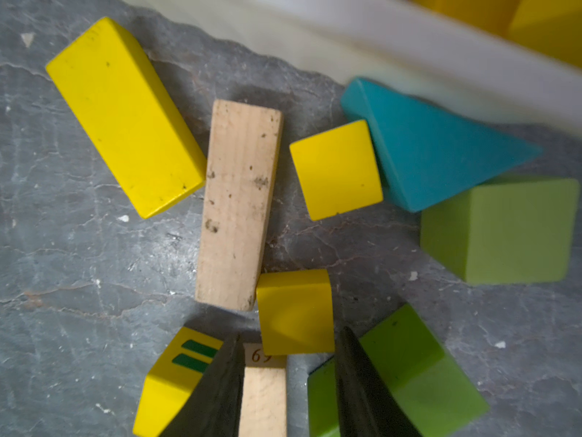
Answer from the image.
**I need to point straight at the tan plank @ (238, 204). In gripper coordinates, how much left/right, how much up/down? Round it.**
left: 0.02 m and up: 0.05 m

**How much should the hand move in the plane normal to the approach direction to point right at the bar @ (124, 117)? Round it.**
left: 0.06 m and up: 0.08 m

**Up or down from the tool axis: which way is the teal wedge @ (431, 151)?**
up

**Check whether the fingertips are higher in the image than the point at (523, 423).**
yes

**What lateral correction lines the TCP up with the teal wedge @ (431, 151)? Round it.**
right: 0.04 m

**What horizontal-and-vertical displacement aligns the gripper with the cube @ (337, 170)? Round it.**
right: 0.02 m and up: 0.06 m

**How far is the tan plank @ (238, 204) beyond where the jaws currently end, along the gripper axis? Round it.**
approximately 0.02 m

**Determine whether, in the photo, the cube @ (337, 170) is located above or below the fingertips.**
above

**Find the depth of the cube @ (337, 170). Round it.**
approximately 0.08 m

